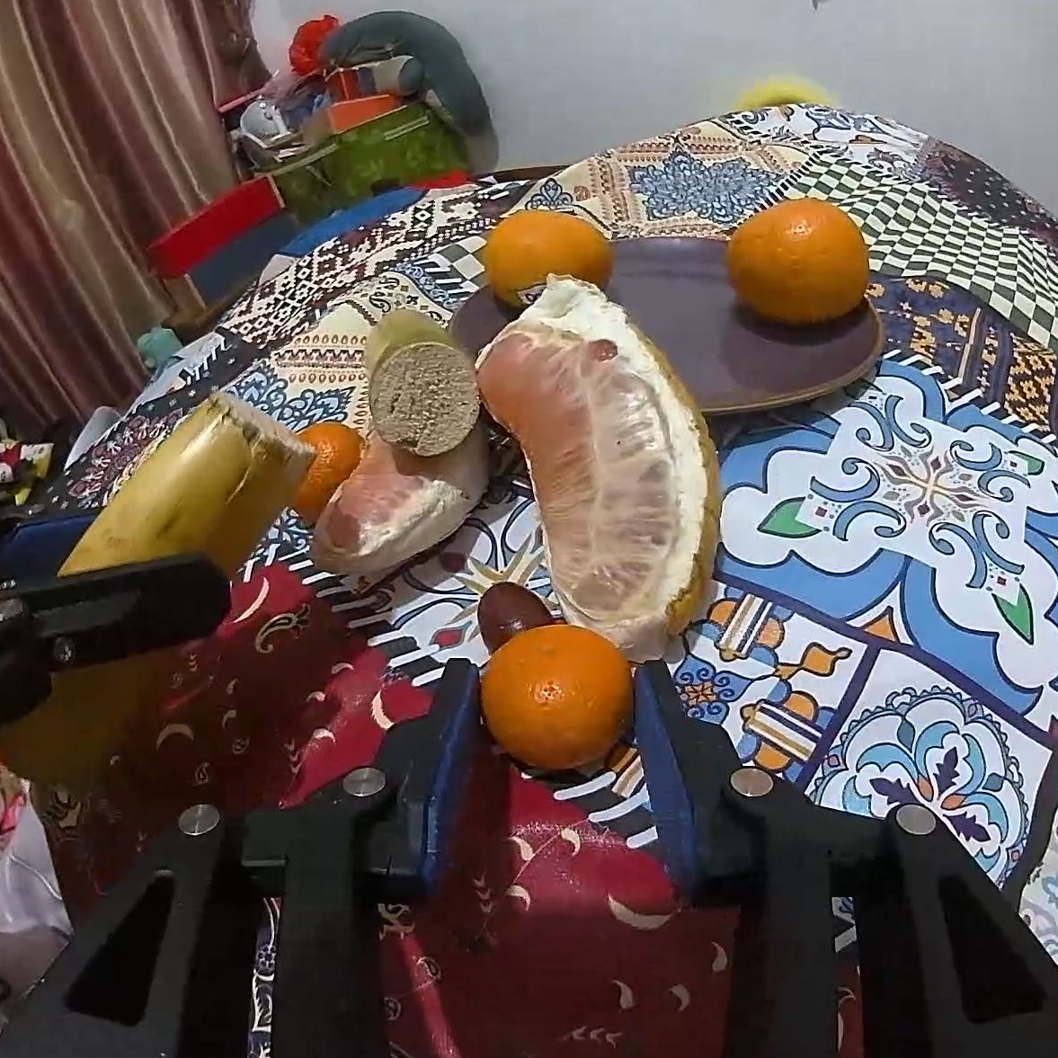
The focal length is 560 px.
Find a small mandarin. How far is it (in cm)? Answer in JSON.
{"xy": [557, 696], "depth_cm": 10.9}
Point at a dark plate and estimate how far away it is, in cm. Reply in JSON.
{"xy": [710, 352], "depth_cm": 21.8}
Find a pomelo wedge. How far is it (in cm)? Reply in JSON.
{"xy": [613, 479], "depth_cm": 13.8}
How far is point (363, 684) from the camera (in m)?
0.14
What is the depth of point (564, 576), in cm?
14.3
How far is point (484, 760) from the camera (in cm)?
12.2
